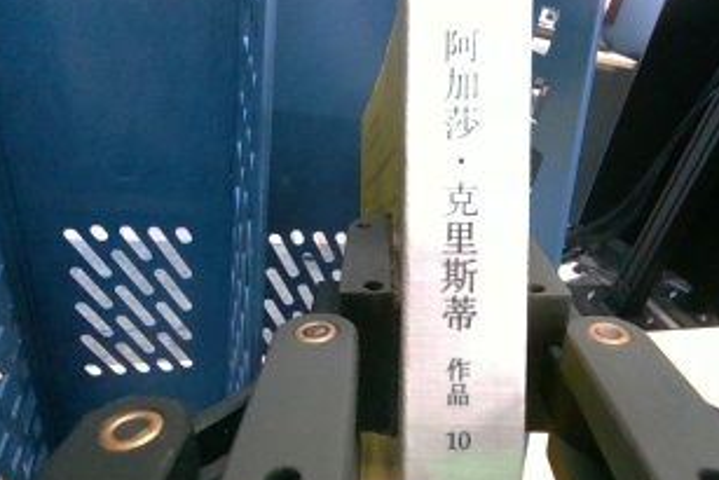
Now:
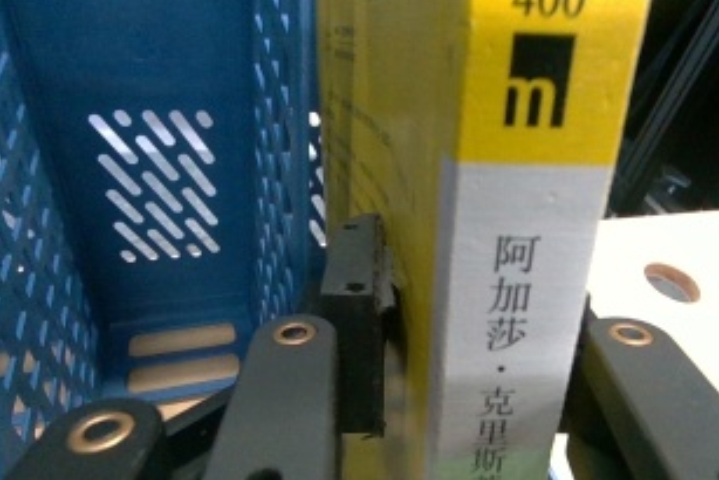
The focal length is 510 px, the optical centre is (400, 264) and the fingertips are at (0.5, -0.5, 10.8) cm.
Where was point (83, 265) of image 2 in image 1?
[40, 381]
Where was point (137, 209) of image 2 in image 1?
[106, 322]
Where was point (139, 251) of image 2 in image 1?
[106, 365]
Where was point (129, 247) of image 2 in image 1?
[96, 360]
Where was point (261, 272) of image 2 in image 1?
[231, 389]
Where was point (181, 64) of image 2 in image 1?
[163, 183]
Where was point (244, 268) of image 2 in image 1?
[216, 384]
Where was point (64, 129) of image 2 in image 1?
[36, 242]
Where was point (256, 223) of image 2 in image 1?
[229, 342]
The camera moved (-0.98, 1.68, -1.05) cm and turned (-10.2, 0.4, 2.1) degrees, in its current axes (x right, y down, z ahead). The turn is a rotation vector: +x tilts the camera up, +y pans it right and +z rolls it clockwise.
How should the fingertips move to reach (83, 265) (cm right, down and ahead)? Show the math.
In image 1: (40, 381)
Lens distortion: small
Corrected for the turn = (40, 381) rotated by (10.2, -0.4, -2.1) degrees = (47, 301)
Shift in x = 47 - 83 = -36 px
Pixels from centre = 47 - 400 = -353 px
Depth = (focal length * move right - pixels from centre * move ahead) / shift = (510 * (-0.98) - (-353) * (-1.05)) / (-36) = (-499.8 - 370.65) / (-36) = -870.45 / (-36) = 24.2 cm
Right of the camera: about -15.2 cm
Down from the camera: about 0.0 cm
From the fingertips = (right, down, depth) - fingertips = (-15.2, 0.0, 24.2) - (0.5, -0.5, 10.8) = (-15.7, 0.5, 13.4) cm
Would the fingertips close on that exact spot? no
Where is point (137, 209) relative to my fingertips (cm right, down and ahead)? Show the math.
In image 1: (106, 322)
Lens distortion: small
Corrected for the turn = (106, 322) rotated by (10.2, -0.4, -2.1) degrees = (104, 242)
Shift in x = 104 - 137 = -33 px
Pixels from centre = 104 - 400 = -296 px
Depth = (focal length * move right - pixels from centre * move ahead) / shift = (510 * (-0.98) - (-296) * (-1.05)) / (-33) = (-499.8 - 310.8) / (-33) = -810.6 / (-33) = 24.6 cm
Right of the camera = (x - centre x) * depth / focal length = (137 - 400) * 24.6 / 510 = -12.7 cm
Down from the camera = (y - centre y) * depth / focal length = (209 - 264) * 24.6 / 510 = -2.7 cm
From the fingertips = (right, down, depth) - fingertips = (-12.7, -2.7, 24.6) - (0.5, -0.5, 10.8) = (-13.2, -2.2, 13.8) cm
Would the fingertips close on that exact spot? no
